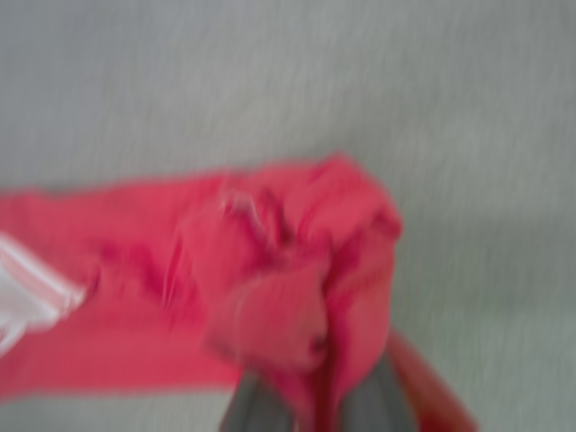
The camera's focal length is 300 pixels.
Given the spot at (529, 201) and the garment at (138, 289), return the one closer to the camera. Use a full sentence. Of the spot at (529, 201) and the garment at (138, 289), nearest the camera position is the spot at (529, 201).
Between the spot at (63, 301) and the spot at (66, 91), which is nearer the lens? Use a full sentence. Of the spot at (66, 91) and the spot at (63, 301), the lower depth value goes to the spot at (63, 301).
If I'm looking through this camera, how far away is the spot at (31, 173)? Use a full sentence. In camera coordinates, the spot at (31, 173) has a depth of 25.1 centimeters.
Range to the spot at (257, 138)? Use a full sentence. In this image, the depth of the spot at (257, 138) is roughly 18.4 centimeters.
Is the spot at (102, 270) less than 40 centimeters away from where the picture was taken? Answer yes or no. Yes
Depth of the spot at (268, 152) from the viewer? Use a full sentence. From where the picture was taken, the spot at (268, 152) is about 18.1 centimeters away.
